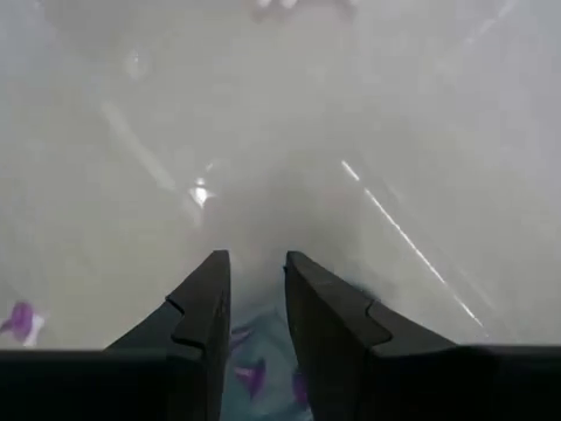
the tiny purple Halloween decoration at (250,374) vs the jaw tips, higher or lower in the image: lower
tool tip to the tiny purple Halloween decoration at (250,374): 17 cm
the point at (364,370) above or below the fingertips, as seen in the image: below
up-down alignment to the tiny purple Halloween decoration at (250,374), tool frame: down 14 cm
